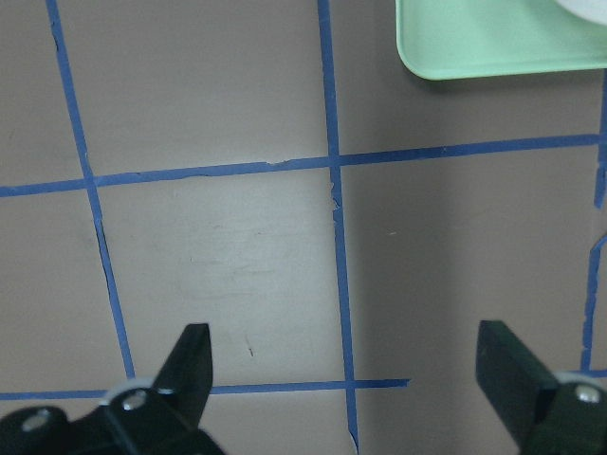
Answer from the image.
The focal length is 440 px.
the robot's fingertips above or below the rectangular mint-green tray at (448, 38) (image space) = below
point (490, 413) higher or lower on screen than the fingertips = lower
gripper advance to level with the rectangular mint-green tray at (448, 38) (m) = 0.257
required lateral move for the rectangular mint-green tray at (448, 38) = right
